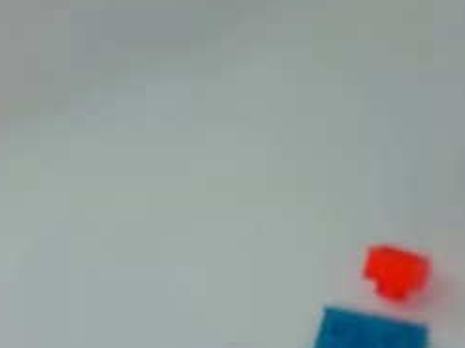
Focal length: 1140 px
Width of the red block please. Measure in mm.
It measures about 19 mm.
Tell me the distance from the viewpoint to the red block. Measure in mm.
340 mm.
